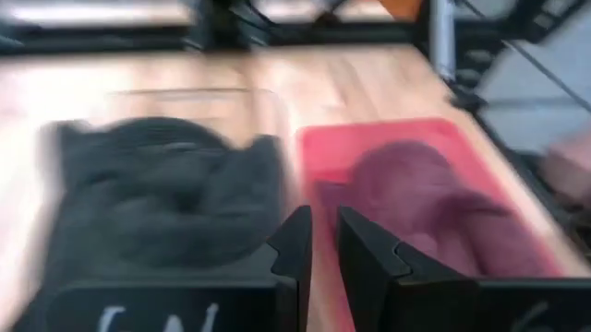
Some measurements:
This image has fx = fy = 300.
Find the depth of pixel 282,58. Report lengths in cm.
Pixel 282,58 sits about 49.4 cm away.
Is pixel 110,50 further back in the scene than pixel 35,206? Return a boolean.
true
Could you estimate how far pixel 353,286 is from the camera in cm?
About 8.6 cm from the camera.
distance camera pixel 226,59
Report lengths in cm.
Pixel 226,59 sits about 47.3 cm away.
